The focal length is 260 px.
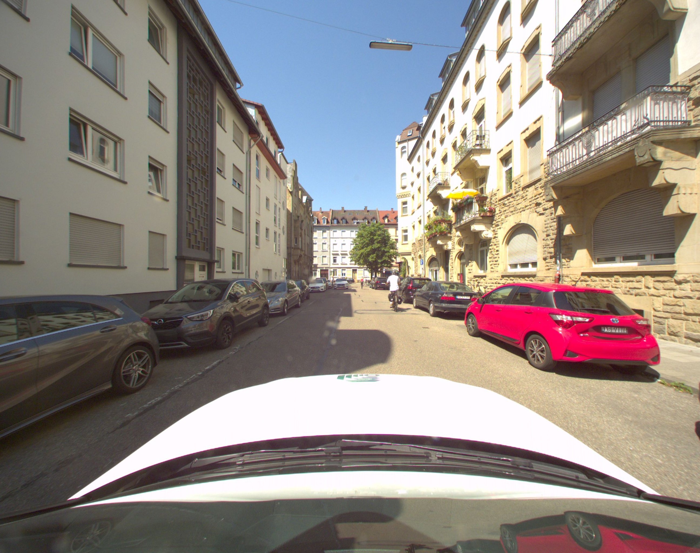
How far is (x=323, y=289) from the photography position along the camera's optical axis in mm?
28064

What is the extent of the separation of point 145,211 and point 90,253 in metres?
2.57

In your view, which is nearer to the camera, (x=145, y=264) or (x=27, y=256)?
(x=27, y=256)

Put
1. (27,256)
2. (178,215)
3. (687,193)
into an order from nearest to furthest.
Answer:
(687,193)
(27,256)
(178,215)

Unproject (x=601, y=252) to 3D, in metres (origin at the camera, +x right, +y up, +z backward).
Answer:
(7.53, 0.67, -8.00)

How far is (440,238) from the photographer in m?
19.3

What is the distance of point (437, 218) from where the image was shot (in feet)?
62.7

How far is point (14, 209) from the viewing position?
5905 millimetres

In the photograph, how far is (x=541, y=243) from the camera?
10.2 metres

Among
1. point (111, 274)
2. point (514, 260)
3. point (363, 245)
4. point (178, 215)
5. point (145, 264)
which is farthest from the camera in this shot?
point (363, 245)

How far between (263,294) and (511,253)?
444 inches

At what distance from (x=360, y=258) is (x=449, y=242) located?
25.5 meters

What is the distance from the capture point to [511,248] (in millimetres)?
12434

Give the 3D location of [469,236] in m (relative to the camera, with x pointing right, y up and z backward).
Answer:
(6.86, 2.31, -15.74)

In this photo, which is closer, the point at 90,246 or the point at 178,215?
the point at 90,246

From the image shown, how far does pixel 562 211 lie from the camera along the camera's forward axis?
27.5 feet

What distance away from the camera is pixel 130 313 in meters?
3.84

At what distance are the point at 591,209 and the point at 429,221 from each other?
45.1ft

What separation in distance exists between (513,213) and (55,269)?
1600 centimetres

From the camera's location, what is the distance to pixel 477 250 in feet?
51.2

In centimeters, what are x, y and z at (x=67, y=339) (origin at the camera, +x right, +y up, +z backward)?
(-302, -67, -275)

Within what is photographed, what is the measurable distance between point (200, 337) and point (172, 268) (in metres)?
7.51

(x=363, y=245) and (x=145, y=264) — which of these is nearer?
(x=145, y=264)
